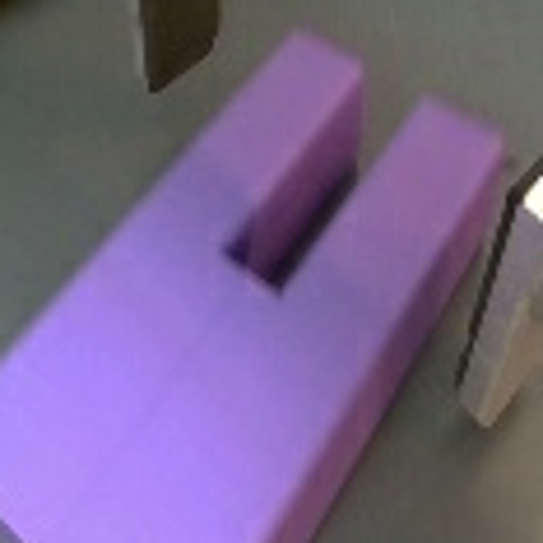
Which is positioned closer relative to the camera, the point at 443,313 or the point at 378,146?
the point at 443,313

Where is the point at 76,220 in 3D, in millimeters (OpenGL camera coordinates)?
(-44, 9, -166)

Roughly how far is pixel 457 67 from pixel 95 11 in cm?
10.1

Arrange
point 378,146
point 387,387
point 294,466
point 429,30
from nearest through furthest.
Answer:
point 294,466, point 387,387, point 378,146, point 429,30

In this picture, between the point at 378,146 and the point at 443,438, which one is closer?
the point at 443,438

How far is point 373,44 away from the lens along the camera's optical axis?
19.7 cm

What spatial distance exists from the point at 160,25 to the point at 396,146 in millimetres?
50

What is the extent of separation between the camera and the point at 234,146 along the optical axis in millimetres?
147

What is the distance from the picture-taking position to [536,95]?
185 millimetres

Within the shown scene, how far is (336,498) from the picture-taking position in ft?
0.411

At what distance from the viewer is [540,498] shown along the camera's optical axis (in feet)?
0.417

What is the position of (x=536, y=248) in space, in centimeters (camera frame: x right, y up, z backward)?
(3.7, 0.2, -10.2)

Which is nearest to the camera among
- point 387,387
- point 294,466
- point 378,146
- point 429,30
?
point 294,466

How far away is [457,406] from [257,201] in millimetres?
48

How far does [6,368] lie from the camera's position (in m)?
0.121

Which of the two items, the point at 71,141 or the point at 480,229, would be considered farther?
the point at 71,141

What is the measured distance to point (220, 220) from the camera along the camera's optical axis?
0.448 feet

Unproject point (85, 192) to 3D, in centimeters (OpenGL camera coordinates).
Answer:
(-4.3, 1.4, -17.1)

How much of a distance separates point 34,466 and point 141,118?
0.089 m

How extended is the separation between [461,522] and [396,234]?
0.131 feet

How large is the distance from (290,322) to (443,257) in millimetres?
31

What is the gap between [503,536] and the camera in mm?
124

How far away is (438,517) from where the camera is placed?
0.413 ft
